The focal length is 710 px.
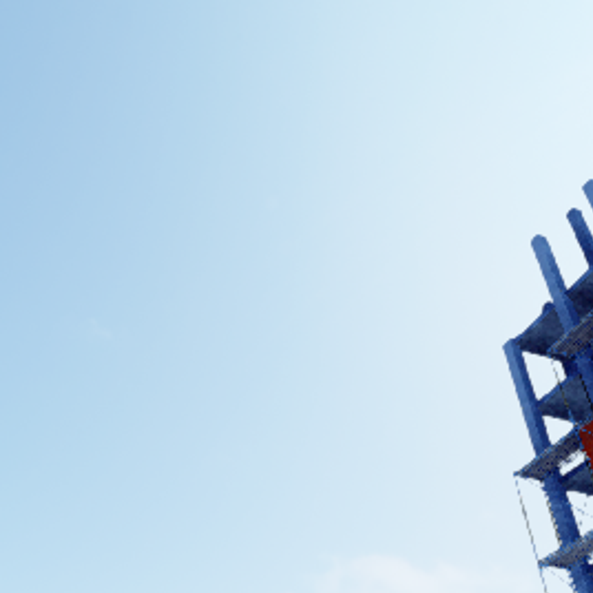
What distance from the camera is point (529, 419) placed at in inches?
1313

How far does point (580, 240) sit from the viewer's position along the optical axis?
39.1m

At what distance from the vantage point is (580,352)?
31369 millimetres

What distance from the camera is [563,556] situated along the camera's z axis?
27466 mm
